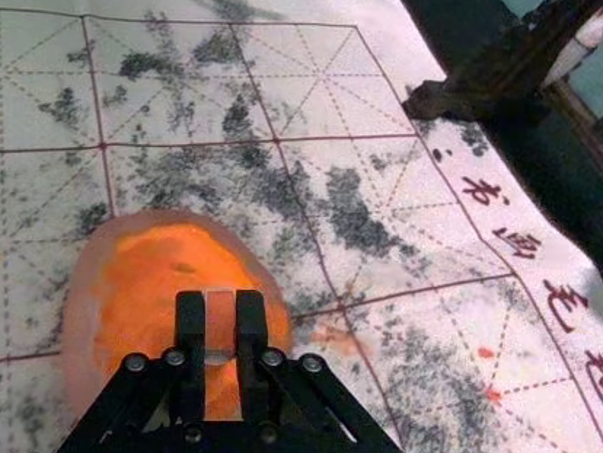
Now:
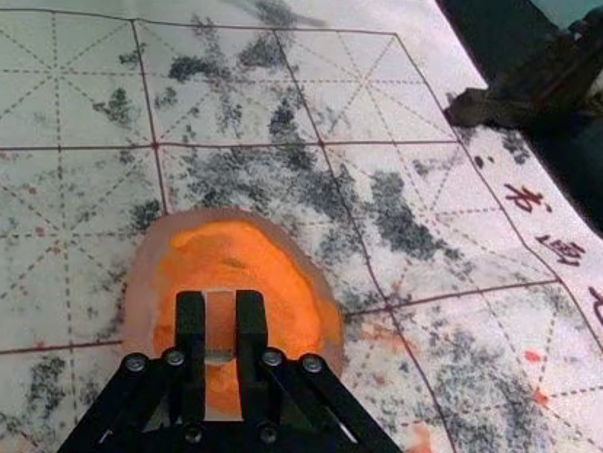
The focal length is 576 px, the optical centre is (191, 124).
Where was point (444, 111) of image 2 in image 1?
[403, 104]
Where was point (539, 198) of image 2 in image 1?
[497, 191]
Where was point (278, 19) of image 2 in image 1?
[235, 13]
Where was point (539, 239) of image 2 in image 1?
[496, 232]
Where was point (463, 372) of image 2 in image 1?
[416, 371]
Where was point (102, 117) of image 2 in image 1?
[48, 118]
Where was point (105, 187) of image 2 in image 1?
[49, 191]
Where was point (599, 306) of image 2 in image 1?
[553, 299]
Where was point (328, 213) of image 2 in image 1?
[282, 212]
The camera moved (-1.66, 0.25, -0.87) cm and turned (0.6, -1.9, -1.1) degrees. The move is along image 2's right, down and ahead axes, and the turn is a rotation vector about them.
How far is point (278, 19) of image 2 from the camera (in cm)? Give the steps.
Match in image 1: (235, 13)
Lens distortion: small
Corrected for the turn = (235, 13) rotated by (-0.6, 1.9, 1.1) degrees = (256, 20)
Parallax in x = 256 - 278 = -22 px
Pixels from centre = 256 - 191 = 65 px
Depth = (focal length × move right - pixels from centre × move ahead) / parallax = (576 × (-1.66) - 65 × (-0.87)) / (-22) = (-956.16 - (-56.55)) / (-22) = -899.61 / (-22) = 40.9 cm
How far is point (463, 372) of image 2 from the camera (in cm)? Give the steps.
Match in image 1: (416, 371)
Lens distortion: small
Corrected for the turn = (416, 371) rotated by (-0.6, 1.9, 1.1) degrees = (434, 386)
Parallax in x = 434 - 463 = -29 px
Pixels from centre = 434 - 191 = 243 px
Depth = (focal length × move right - pixels from centre × move ahead) / parallax = (576 × (-1.66) - 243 × (-0.87)) / (-29) = (-956.16 - (-211.41)) / (-29) = -744.75 / (-29) = 25.7 cm
